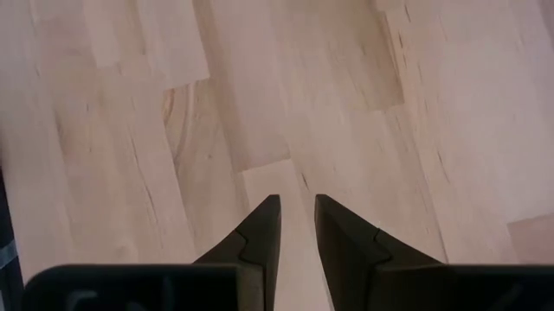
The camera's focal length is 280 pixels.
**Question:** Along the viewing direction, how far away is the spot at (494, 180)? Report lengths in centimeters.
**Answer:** 20.1 centimeters

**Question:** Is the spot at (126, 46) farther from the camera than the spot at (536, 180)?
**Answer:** Yes

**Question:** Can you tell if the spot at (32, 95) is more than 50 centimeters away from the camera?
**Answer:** No

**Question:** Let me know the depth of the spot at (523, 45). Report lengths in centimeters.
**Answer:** 20.3 centimeters

